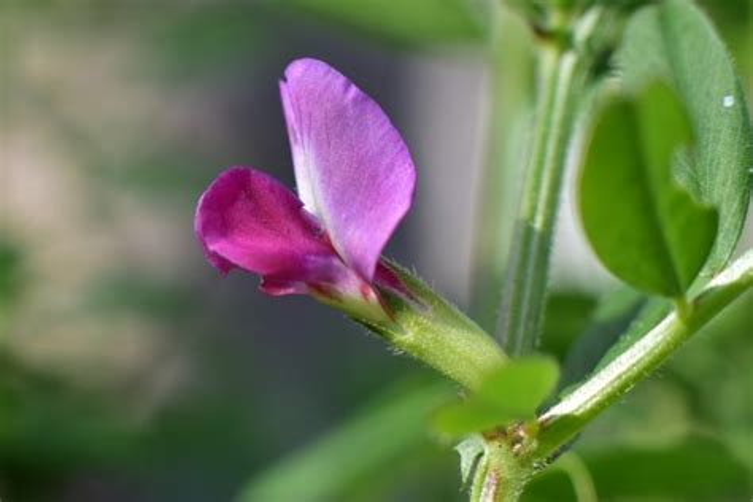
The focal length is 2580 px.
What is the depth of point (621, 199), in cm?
14.8
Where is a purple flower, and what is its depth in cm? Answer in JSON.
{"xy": [328, 202], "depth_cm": 16.1}
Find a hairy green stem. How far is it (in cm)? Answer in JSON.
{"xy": [544, 185], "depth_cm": 19.0}
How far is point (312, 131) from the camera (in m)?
0.160
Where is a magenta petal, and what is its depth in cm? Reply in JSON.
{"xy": [347, 161], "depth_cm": 15.9}
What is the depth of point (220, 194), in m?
0.161
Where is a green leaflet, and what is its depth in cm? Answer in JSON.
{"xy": [644, 196], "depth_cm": 15.0}
